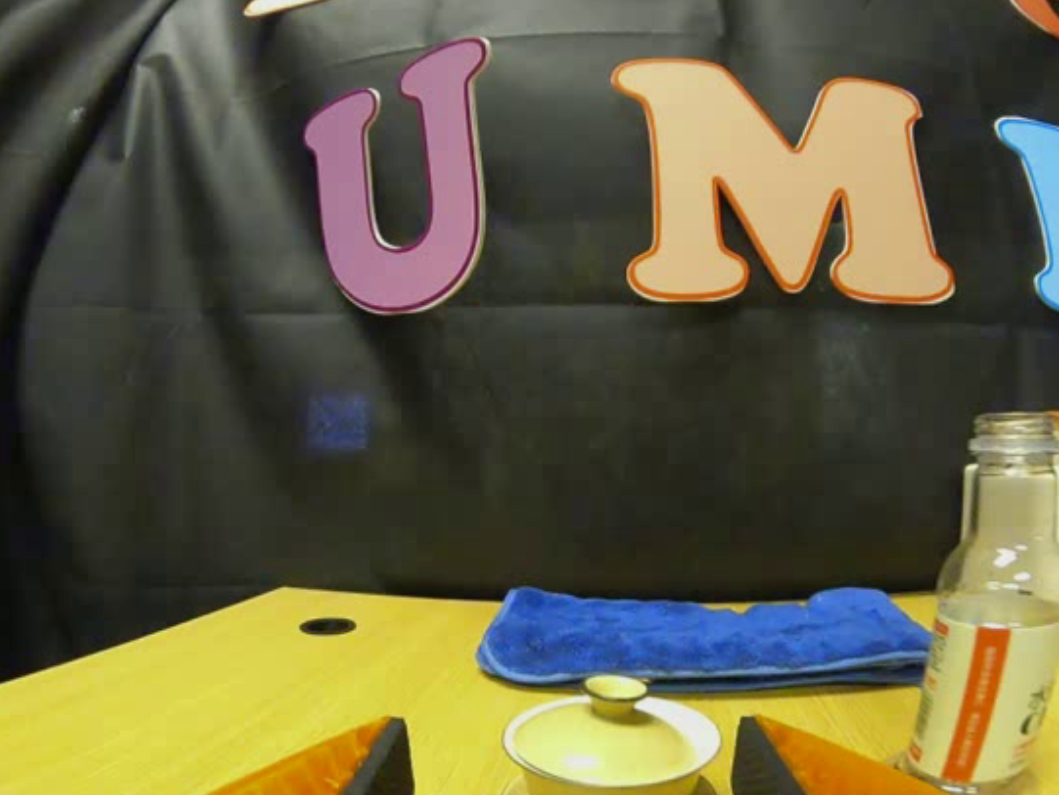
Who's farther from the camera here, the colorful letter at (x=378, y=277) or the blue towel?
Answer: the colorful letter
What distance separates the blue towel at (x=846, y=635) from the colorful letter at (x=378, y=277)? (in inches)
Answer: 22.3 inches
